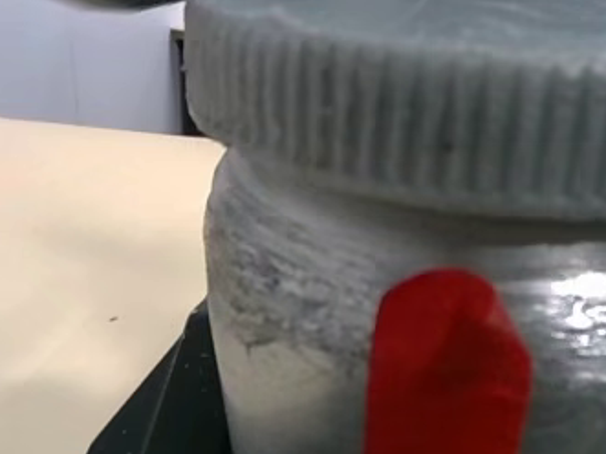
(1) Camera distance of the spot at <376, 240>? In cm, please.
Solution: 5.6
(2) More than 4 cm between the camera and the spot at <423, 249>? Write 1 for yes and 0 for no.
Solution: 1
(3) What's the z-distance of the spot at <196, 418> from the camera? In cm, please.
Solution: 6.6
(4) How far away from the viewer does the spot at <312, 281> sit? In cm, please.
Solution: 5.7
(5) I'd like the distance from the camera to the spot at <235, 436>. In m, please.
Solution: 0.063
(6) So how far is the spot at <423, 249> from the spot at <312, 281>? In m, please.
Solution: 0.009
